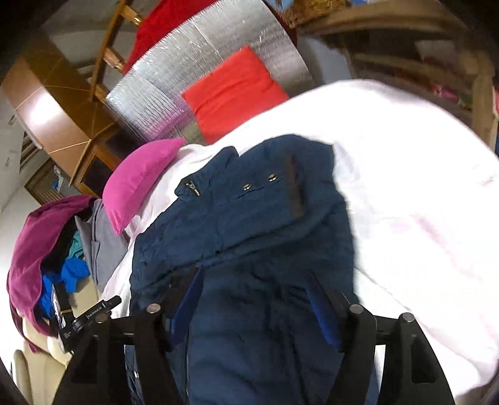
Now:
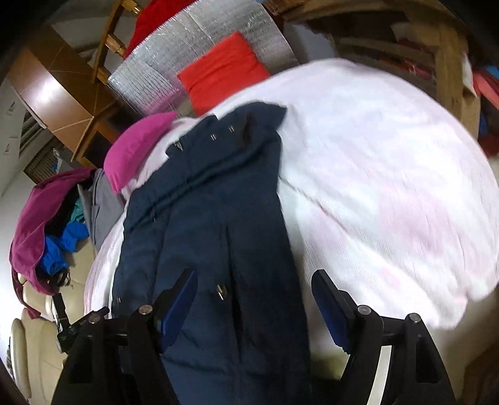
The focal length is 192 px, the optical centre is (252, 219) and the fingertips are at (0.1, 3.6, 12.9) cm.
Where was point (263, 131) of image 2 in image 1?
[324, 189]
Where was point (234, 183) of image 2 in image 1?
[291, 266]
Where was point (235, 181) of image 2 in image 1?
[292, 265]
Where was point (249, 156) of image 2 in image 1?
[309, 230]
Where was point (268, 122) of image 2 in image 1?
[326, 173]
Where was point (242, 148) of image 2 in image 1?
[300, 217]
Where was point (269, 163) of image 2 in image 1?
[339, 242]
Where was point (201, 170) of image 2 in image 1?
[238, 242]
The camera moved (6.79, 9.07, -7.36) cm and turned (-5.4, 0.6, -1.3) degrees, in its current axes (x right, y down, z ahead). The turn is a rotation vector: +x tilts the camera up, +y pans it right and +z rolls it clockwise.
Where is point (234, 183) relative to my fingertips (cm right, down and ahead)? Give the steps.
In image 1: (291, 266)
Lens distortion: small
Corrected for the turn = (291, 266) rotated by (5.4, -0.6, 1.3) degrees = (287, 248)
Parallax in y = 248 - 183 = 65 px
Pixels from centre = 248 - 219 = 29 px
Depth = (focal length × move down - pixels from centre × move ahead) / parallax = (192 × 9.07 - 29 × (-7.36)) / 65 = (1741.44 - (-213.44)) / 65 = 1954.88 / 65 = 30.1 cm
Right of the camera = (x - centre x) × depth / focal length = (234 - 252) × 30.1 / 192 = -2.8 cm
Down from the camera = (y - centre y) × depth / focal length = (183 - 219) × 30.1 / 192 = -5.6 cm
From the fingertips = (right, down, depth) - fingertips = (-2.8, -5.6, 30.1) - (0.1, 3.6, 12.9) = (-2.9, -9.2, 17.2) cm
Would closing now pinch that exact spot? no
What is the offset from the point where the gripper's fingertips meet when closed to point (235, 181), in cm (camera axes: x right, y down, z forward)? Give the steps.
In image 1: (292, 265)
Lens distortion: small
Corrected for the turn = (292, 265) rotated by (5.4, -0.6, 1.3) degrees = (288, 247)
Parallax in y = 247 - 181 = 66 px
Pixels from centre = 247 - 219 = 28 px
Depth = (focal length × move down - pixels from centre × move ahead) / parallax = (192 × 9.07 - 28 × (-7.36)) / 66 = (1741.44 - (-206.08)) / 66 = 1947.52 / 66 = 29.5 cm
Right of the camera = (x - centre x) × depth / focal length = (235 - 252) × 29.5 / 192 = -2.6 cm
Down from the camera = (y - centre y) × depth / focal length = (181 - 219) × 29.5 / 192 = -5.8 cm
From the fingertips = (right, down, depth) - fingertips = (-2.6, -5.8, 29.5) - (0.1, 3.6, 12.9) = (-2.7, -9.4, 16.6) cm
Would closing now pinch that exact spot? no
